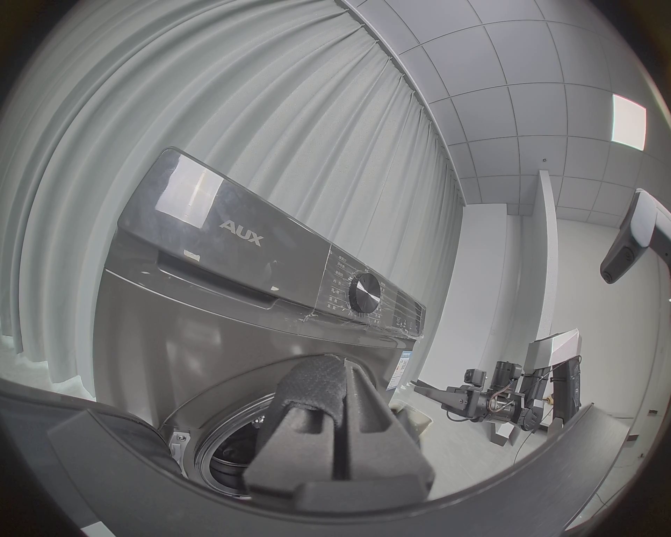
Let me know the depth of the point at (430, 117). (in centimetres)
roughly 151.3 cm
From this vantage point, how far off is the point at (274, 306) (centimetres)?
roughly 18.9 cm
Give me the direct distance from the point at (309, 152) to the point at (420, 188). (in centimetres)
roughly 114.6 cm
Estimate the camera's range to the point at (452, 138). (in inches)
roughly 65.3 in
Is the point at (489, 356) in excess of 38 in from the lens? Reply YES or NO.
YES
